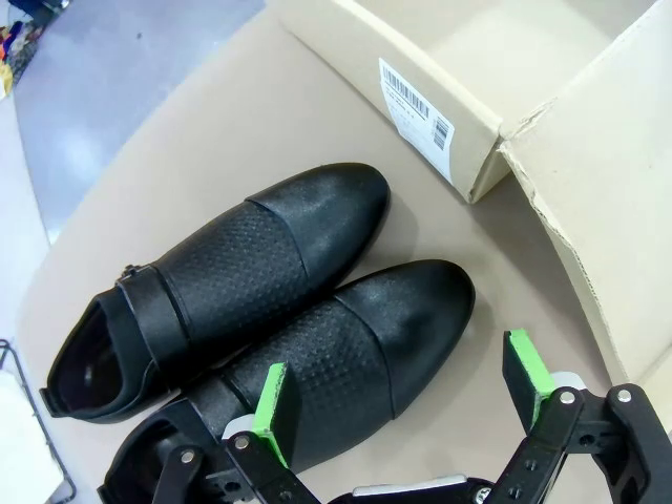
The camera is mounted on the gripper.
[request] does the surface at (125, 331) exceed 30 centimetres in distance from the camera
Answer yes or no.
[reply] No.
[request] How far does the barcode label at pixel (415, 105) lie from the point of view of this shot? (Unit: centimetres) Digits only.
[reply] 16.8
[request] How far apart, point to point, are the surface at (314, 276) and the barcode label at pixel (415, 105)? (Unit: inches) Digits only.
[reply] 4.3
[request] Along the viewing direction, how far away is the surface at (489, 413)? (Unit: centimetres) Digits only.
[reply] 21.4
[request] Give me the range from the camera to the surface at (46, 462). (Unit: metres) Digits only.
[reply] 0.296
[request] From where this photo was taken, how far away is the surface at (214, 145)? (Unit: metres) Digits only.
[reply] 0.277
